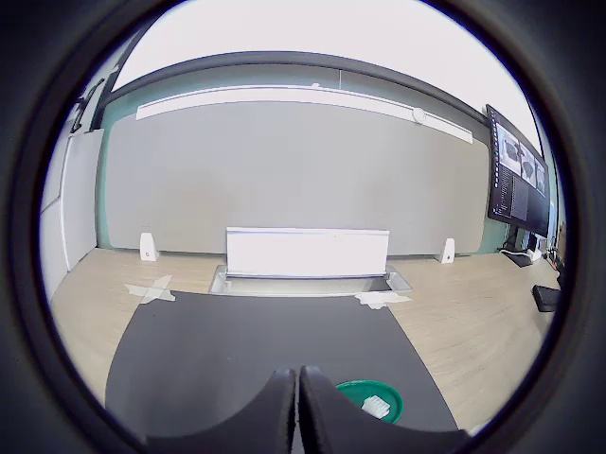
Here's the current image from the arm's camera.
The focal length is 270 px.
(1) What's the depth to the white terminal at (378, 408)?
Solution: About 18.0 centimeters
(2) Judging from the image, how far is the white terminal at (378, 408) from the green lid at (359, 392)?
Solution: About 4.2 centimeters
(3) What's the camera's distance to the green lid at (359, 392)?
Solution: About 22.0 centimeters
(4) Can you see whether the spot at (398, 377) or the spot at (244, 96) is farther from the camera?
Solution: The spot at (244, 96)
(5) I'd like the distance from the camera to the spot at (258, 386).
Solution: About 22.6 centimeters
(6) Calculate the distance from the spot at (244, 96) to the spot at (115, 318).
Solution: About 43.4 centimeters
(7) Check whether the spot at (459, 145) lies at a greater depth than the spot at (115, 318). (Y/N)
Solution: Y
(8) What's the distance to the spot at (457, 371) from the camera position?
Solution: About 22.3 centimeters
